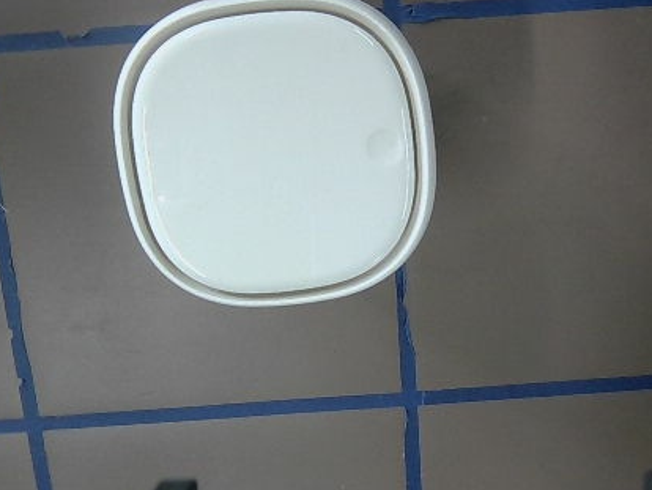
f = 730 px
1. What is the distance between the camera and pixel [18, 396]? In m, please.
0.481 m
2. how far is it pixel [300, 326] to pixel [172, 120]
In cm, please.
20.1 cm
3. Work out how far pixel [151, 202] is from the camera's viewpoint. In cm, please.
30.5 cm
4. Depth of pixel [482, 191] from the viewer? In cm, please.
43.6 cm
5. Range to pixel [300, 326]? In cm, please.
46.3 cm
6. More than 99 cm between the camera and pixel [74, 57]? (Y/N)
N
